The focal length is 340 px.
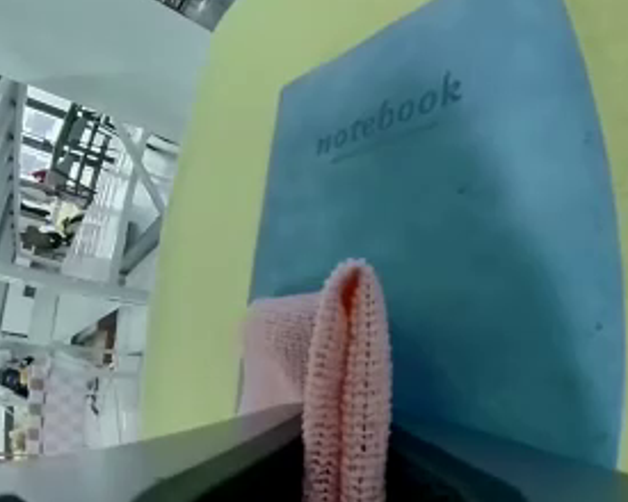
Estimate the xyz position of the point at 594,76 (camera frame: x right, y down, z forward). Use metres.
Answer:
(0.083, -0.052, 0.078)

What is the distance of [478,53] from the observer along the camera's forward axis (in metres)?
0.10

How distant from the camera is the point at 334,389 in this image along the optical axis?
0.10m

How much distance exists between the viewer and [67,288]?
70.2cm

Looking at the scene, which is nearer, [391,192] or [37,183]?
[391,192]

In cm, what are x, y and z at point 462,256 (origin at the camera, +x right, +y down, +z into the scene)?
(4.3, 0.2, 9.6)

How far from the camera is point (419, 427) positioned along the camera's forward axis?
0.10 metres

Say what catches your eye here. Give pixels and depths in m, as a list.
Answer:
- notebook [467,227]: 0.095 m
- cloth [345,450]: 0.093 m

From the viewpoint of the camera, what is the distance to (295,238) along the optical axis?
15.2 centimetres

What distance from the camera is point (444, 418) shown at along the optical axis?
0.322 ft

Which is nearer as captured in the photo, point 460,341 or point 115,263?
point 460,341

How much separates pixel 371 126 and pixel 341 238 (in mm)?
46

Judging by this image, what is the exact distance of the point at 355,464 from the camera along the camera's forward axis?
9.2cm

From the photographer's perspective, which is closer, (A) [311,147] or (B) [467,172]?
(B) [467,172]

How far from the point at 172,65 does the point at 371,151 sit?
0.86 meters

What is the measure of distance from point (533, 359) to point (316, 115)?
0.449 feet

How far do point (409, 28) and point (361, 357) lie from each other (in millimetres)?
128

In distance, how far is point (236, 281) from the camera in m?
0.21
